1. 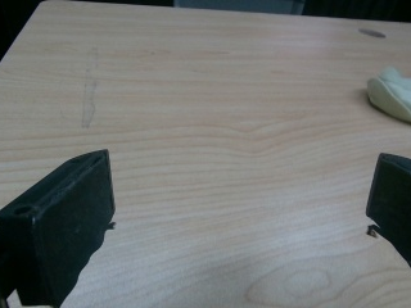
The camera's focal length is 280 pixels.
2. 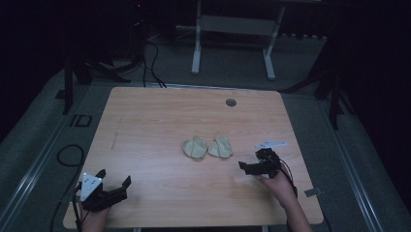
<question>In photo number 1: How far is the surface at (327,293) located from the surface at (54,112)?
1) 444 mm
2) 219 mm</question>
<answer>2) 219 mm</answer>
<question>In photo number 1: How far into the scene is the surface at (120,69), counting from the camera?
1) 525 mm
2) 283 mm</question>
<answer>2) 283 mm</answer>
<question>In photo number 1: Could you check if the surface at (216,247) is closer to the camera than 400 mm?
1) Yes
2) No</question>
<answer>1) Yes</answer>
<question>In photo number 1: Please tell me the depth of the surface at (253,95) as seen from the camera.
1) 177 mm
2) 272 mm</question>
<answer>2) 272 mm</answer>
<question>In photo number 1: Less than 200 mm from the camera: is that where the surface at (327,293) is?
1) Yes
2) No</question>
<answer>1) Yes</answer>
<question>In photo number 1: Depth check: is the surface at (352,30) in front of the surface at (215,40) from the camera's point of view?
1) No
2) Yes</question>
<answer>1) No</answer>
